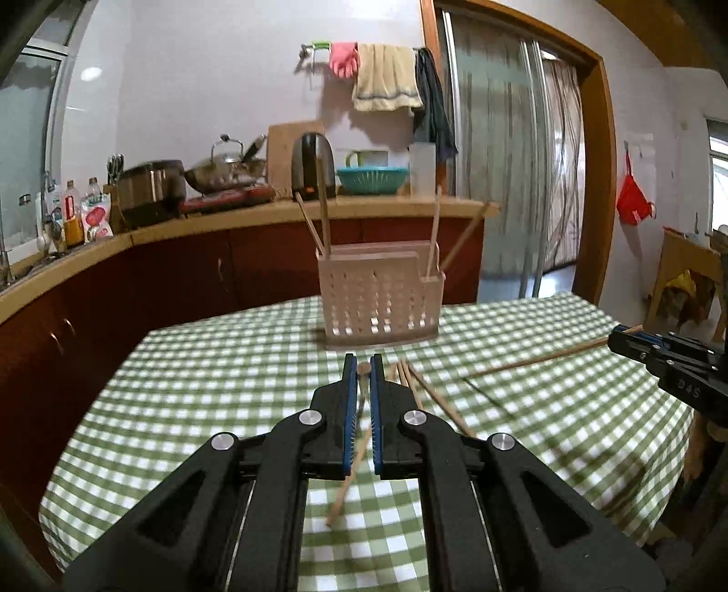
1. I'm trying to figure out the layout here. Is the kettle seen at x=312, y=146 on the left or the right of the wooden chopstick seen at x=428, y=387 in the photo?
left
2. With the gripper camera view in mind, would the basket seen at x=377, y=297 be narrower than 4.4 inches?
no
3. The wooden chopstick seen at x=428, y=387 is the target. Does the kettle seen at x=312, y=146 need to go farther from the camera or closer to it to reach it? Answer with one word.
closer
4. To get the basket seen at x=377, y=297 onto the kettle seen at x=312, y=146, is the required image direction down or up?
up
5. If a person carried the basket seen at x=377, y=297 to the kettle seen at x=312, y=146, would they be moving it farther from the camera or closer to the camera?
farther
6. For reaching the basket seen at x=377, y=297, does the wooden chopstick seen at x=428, y=387 go up or down in the picture?
up
